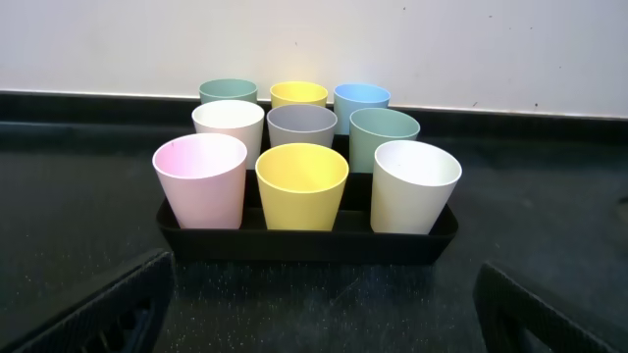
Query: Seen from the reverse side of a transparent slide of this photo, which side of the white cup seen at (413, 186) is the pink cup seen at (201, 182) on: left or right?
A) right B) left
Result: A) right
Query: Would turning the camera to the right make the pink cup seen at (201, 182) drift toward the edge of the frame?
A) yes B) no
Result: A) yes
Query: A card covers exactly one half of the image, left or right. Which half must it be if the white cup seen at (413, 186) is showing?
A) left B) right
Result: A) left
